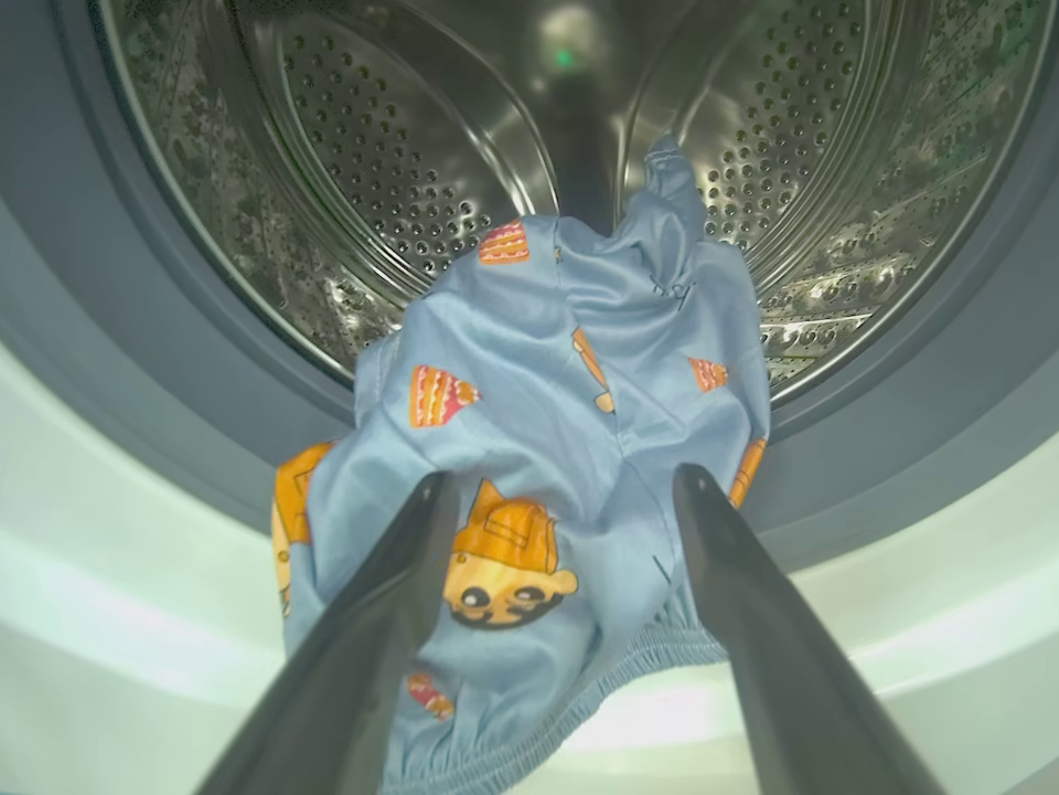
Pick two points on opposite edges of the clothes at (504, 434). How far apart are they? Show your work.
Actual size ≈ 13.0 cm
Endpoints: (421, 297), (648, 674)
Size in the image = sqrt((648 - 421)^2 + (674 - 297)^2) = 440 px
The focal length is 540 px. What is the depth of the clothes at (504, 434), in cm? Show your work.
Depth = focal length * actual size / size in the image = 540 * 13.0 / 440 = 16.0 cm
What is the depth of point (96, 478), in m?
0.155
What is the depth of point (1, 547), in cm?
16.3
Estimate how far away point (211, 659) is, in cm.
19.6
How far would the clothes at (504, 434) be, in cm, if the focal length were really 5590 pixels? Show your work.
Depth = focal length * actual size / size in the image = 5590 * 13.0 / 440 = 165.2 cm
